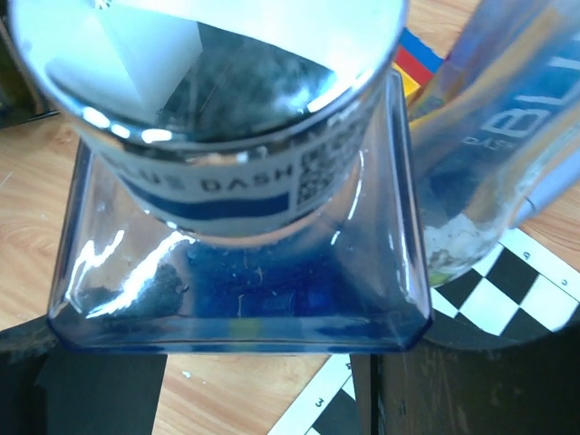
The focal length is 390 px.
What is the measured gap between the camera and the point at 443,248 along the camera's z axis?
0.578 ft

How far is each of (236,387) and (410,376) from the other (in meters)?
0.264

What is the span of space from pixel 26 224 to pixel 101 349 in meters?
0.333

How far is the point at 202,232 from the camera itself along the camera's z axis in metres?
0.070

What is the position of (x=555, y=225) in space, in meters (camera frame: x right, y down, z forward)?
(0.239, 0.007, 0.356)

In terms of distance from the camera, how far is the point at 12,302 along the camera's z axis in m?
0.318

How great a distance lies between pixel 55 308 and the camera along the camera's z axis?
72 mm

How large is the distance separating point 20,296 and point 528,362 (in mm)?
379

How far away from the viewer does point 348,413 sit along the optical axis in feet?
0.995

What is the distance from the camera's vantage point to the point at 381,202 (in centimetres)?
8.2

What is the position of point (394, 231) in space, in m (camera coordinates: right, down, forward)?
(0.021, 0.003, 0.080)

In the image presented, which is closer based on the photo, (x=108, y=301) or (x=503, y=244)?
(x=108, y=301)

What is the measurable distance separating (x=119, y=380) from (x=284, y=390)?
24.0 cm

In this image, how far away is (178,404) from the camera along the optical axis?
11.84 inches

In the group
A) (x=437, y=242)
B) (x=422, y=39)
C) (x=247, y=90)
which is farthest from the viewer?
(x=422, y=39)

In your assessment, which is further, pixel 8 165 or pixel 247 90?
pixel 8 165

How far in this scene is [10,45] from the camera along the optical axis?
1.024 feet

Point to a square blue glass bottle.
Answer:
(239, 272)
